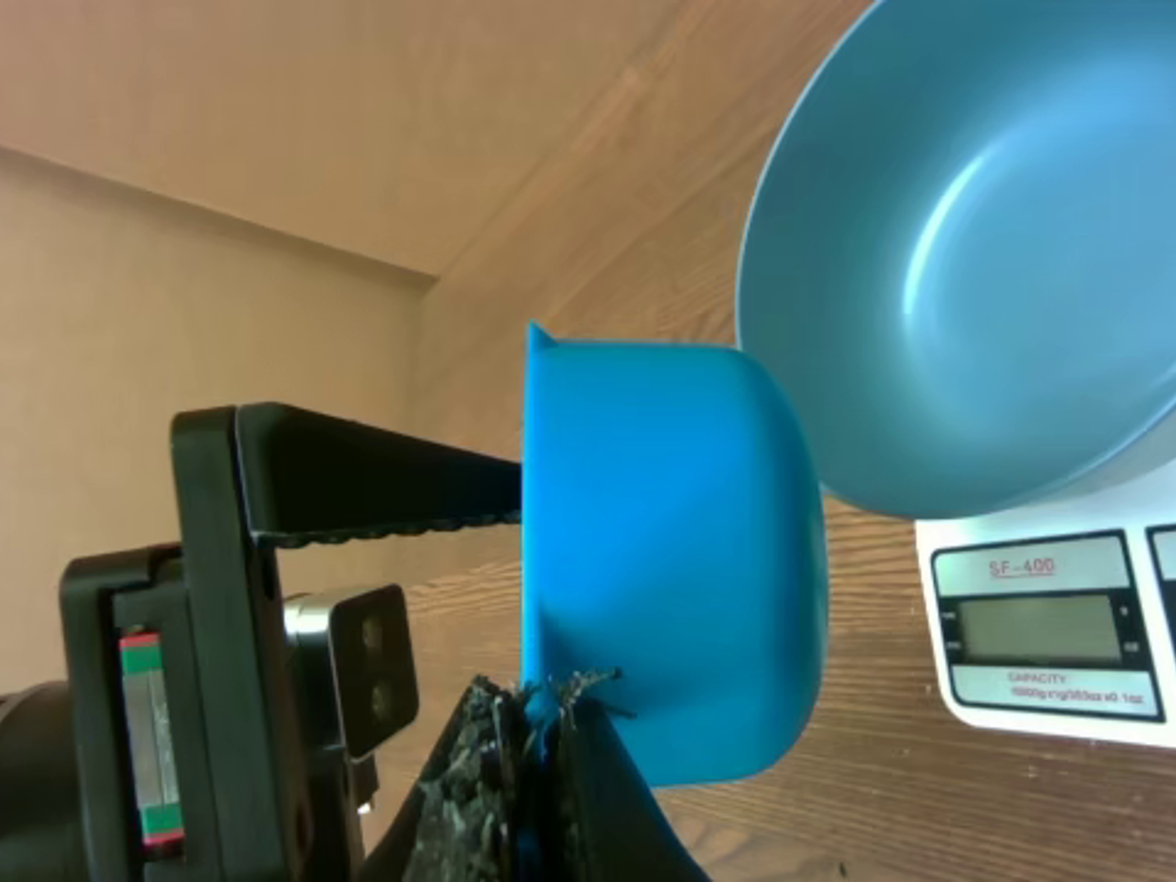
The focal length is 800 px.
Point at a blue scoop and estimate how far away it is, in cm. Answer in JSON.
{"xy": [674, 530], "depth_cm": 10.9}
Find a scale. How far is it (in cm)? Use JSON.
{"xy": [1133, 601], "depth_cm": 23.4}
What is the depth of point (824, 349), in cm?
29.0
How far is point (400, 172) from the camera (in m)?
0.723
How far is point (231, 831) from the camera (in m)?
0.108
